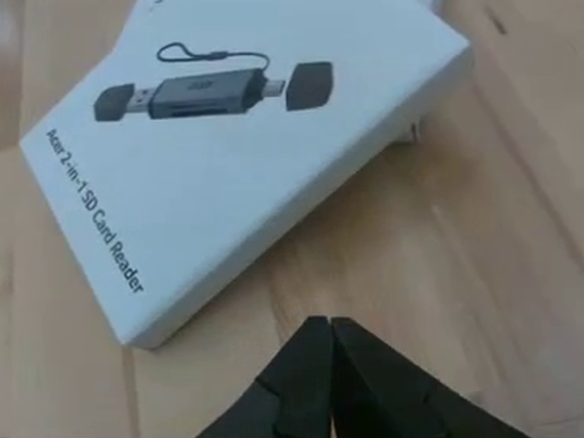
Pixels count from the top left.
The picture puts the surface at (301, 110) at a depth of 13.5 centimetres.
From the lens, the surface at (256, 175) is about 13.5 centimetres away.
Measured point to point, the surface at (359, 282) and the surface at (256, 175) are 4.0 centimetres apart.
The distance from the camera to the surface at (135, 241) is 14.3 centimetres.
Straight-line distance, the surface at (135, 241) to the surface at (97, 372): 4.3 centimetres.
